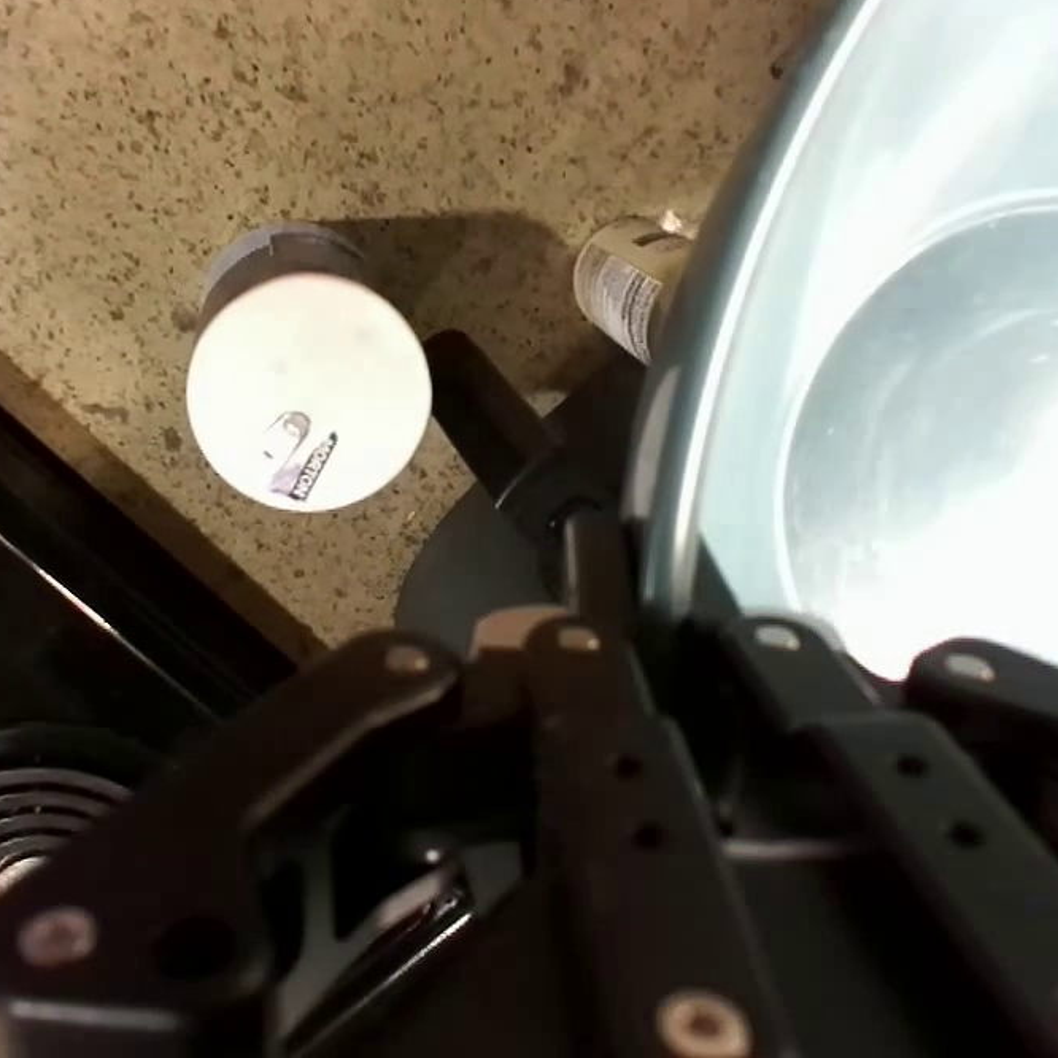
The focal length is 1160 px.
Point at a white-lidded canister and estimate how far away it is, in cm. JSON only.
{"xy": [305, 364], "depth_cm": 39.9}
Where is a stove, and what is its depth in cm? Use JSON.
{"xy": [23, 658], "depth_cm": 51.2}
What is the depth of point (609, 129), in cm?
52.3
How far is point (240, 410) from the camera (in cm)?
40.2
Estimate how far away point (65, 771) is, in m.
0.528
